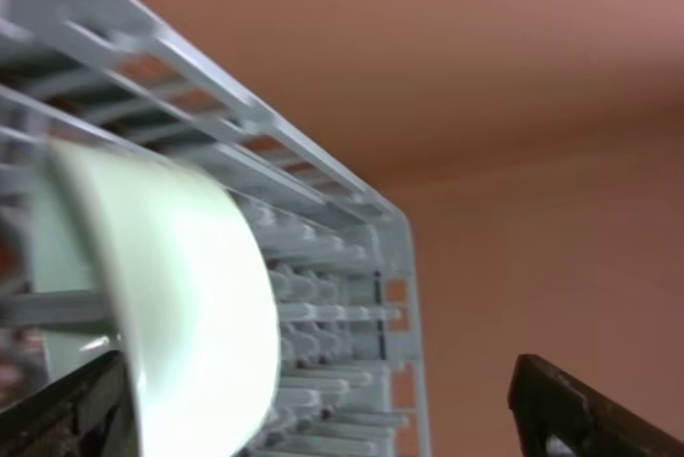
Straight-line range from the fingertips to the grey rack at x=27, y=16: 14.8 cm.
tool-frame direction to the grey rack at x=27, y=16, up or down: Up.
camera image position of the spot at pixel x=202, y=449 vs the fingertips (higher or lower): Lower.
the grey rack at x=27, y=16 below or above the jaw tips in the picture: Above.
